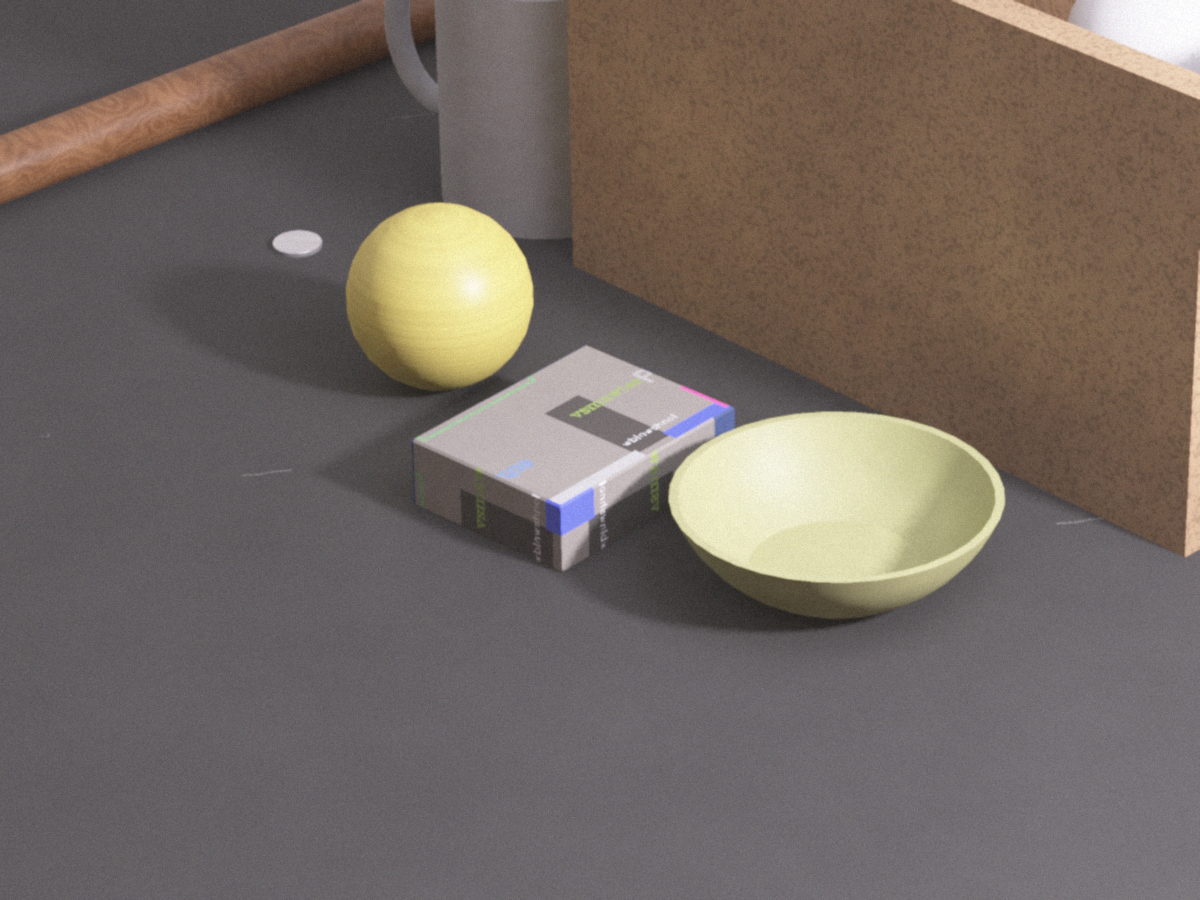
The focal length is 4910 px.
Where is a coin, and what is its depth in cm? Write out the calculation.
Location: (297, 244)
Endpoints: (273, 244), (321, 244)
Size in the image = 321 - 273 = 48 px
Real size: about 1.8 cm
Depth = focal length * real size / size in the image = 4910 * 1.8 / 48 = 184.1 cm
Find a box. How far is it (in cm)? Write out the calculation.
Location: (565, 456)
Endpoints: (456, 522), (695, 392)
Size in the image = sqrt((695 - 456)^2 + (522 - 392)^2) = 272 px
Real size: about 9.7 cm
Depth = focal length * real size / size in the image = 4910 * 9.7 / 272 = 175.1 cm
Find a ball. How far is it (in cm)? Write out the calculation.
Location: (439, 296)
Endpoints: (373, 231), (505, 362)
Size in the image = sqrt((505 - 373)^2 + (362 - 231)^2) = 186 px
Real size: about 6.6 cm
Depth = focal length * real size / size in the image = 4910 * 6.6 / 186 = 174.2 cm
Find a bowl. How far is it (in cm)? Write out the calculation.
Location: (836, 510)
Endpoints: (673, 515), (1000, 515)
Size in the image = 1000 - 673 = 327 px
Real size: about 10.8 cm
Depth = focal length * real size / size in the image = 4910 * 10.8 / 327 = 162.2 cm
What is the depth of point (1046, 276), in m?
1.65
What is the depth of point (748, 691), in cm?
158.5
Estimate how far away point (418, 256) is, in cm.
172.1
